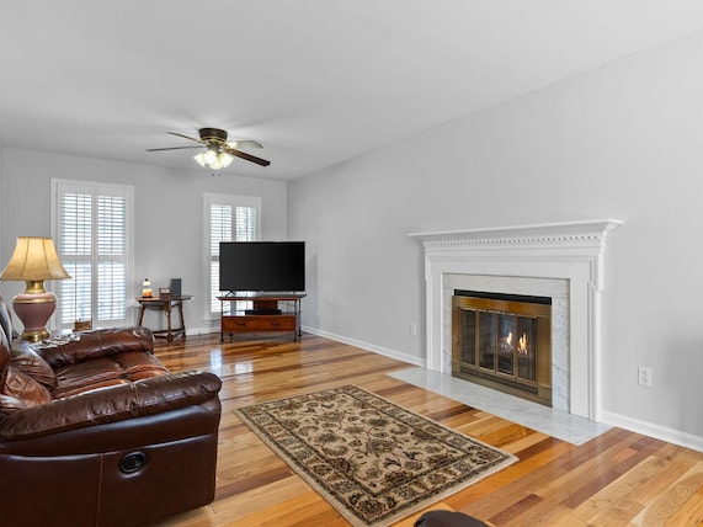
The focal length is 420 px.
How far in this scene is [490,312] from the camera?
3879 millimetres

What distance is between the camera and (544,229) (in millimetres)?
3267

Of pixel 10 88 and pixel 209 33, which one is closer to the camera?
pixel 209 33

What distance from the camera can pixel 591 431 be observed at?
2.87 m

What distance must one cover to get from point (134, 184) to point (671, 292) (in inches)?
247

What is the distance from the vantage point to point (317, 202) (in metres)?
6.53

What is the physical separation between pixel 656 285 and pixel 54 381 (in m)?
3.84

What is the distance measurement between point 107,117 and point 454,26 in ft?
11.0

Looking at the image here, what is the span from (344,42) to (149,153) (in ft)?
12.3

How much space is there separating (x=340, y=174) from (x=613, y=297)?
153 inches

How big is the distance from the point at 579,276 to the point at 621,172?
0.79 m

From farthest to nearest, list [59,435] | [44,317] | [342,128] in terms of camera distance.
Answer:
[342,128], [44,317], [59,435]

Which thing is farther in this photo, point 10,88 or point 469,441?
point 10,88

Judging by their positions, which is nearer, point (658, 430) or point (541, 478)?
point (541, 478)

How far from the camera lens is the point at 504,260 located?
3685mm

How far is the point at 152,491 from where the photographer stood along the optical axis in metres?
1.73

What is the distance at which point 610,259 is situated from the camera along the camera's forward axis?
3.03 m

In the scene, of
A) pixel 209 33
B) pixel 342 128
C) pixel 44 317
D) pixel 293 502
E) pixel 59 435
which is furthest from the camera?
pixel 342 128

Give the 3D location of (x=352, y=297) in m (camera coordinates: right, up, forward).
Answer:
(0.02, -0.47, 5.75)

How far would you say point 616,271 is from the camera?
300 centimetres

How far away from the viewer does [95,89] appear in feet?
11.2

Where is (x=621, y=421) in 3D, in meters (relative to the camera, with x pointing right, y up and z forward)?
(1.91, -1.12, 2.95)

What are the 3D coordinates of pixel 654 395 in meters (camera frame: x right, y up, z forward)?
(2.03, -0.89, 2.80)
